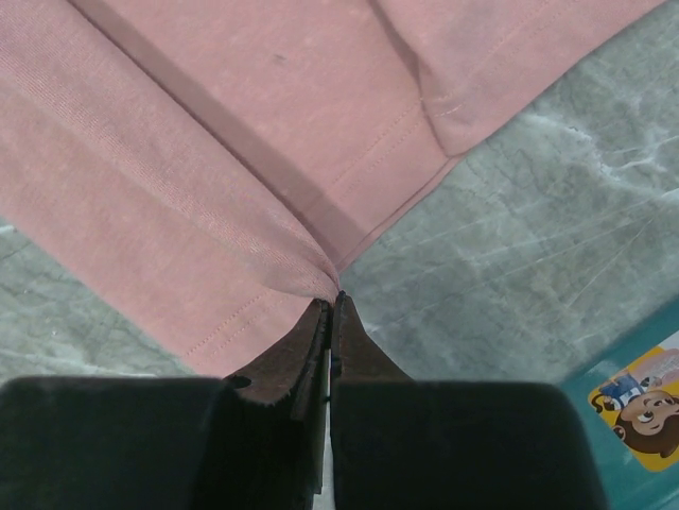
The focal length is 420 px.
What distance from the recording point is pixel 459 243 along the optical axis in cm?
18.7

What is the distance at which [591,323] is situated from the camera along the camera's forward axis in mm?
212

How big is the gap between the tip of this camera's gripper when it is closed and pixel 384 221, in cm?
4.6

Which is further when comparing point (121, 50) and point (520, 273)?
point (520, 273)

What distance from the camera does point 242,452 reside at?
0.04 metres

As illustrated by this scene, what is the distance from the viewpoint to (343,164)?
0.534 ft

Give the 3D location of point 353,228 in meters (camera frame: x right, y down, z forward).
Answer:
(0.003, -0.010, 0.174)

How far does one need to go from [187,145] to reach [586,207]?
170mm

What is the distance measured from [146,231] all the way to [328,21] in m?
0.10

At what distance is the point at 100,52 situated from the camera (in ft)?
0.45

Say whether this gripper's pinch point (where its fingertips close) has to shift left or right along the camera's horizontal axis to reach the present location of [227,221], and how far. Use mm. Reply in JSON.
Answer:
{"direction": "left", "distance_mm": 38}

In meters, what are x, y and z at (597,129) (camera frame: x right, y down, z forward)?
(0.106, -0.052, 0.174)

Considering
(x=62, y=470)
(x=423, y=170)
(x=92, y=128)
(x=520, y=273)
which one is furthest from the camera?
(x=520, y=273)

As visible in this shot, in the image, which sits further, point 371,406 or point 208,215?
point 208,215

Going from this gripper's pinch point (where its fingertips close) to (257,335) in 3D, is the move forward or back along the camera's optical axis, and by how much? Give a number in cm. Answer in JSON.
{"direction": "forward", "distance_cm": 3.5}

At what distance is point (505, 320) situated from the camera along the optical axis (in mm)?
205

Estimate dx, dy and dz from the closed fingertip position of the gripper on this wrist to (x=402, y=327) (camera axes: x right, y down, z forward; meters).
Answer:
(0.032, 0.017, 0.050)

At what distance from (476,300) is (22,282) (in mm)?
198

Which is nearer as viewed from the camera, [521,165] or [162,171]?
[162,171]

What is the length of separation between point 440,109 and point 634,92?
0.09 metres

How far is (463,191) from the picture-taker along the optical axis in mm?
178

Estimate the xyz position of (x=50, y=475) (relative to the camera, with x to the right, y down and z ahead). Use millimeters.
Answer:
(-21, 16, 30)

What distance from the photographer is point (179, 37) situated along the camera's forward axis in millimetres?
141

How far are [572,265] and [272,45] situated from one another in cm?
16.3

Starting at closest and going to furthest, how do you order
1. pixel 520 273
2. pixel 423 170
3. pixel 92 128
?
pixel 92 128 → pixel 423 170 → pixel 520 273

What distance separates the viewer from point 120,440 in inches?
1.22

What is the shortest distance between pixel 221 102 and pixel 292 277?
6.8 cm
